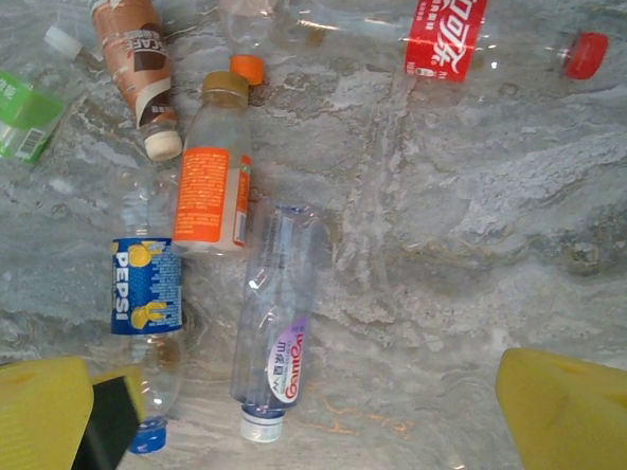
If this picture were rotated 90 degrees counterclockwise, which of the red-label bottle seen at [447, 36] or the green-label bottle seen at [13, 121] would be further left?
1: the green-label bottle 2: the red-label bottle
2: the red-label bottle
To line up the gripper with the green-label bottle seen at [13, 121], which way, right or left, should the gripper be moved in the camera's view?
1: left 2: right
1: left
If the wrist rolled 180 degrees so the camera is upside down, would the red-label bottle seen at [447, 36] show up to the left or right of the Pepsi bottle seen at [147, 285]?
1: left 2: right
1: left
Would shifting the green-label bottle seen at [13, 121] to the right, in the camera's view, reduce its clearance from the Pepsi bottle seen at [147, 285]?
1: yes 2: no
1: yes
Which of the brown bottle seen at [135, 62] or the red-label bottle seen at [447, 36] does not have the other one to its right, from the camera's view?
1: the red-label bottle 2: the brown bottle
1: the red-label bottle
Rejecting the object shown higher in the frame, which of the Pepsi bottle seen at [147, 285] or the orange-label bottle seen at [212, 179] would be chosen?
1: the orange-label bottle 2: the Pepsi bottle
2: the Pepsi bottle
